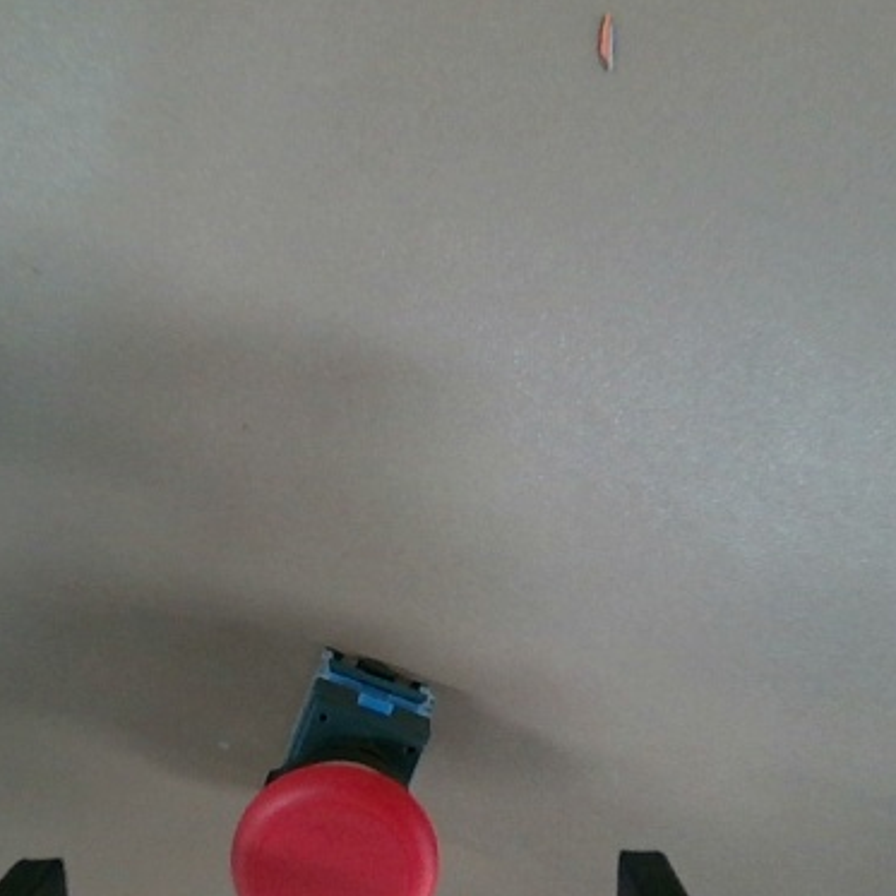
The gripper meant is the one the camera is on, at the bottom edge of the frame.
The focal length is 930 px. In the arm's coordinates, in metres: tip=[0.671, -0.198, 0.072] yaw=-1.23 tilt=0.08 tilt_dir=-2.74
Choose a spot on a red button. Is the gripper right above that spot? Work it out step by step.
Red button: at (335, 863)
Spot straight below the gripper: (349, 860)
Offset right in the image ≈ -0.003 m
Offset up in the image ≈ 0.000 m
Image right, in the arm's axes = (cos(yaw), sin(yaw)) = (cos(-1.23), sin(-1.23)) = (0.334, -0.942)
Image up, in the arm's axes = (-sin(yaw), cos(yaw)) = (0.942, 0.334)
Move = offset right * image right + offset up * image up = -0.003 * (0.334, -0.942) + 0.000 * (0.942, 0.334) = (-0.001, 0.003) m
New position = tip + move = (0.671, -0.198) + (-0.001, 0.003) = (0.670, -0.195) m
Length of the move = sqrt((-0.001)^2 + 0.003^2) = 0.003 m
Lined up (within 0.02 m)? 0.003 < 0.02, so yes
